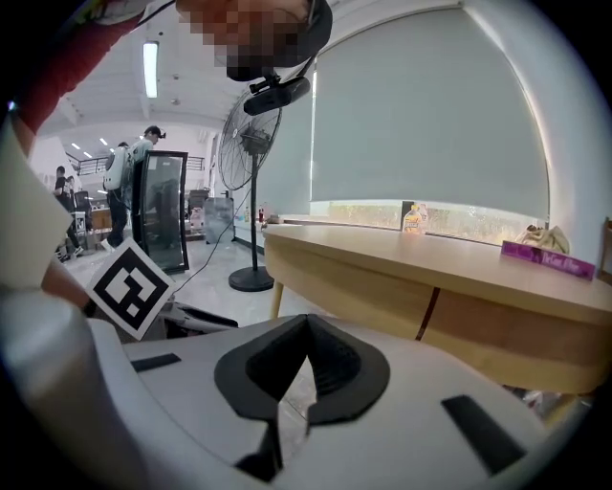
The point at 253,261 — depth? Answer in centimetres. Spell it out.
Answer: One hundred four centimetres.
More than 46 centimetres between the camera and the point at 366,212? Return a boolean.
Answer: True
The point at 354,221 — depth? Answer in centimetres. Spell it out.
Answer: One hundred fifteen centimetres.
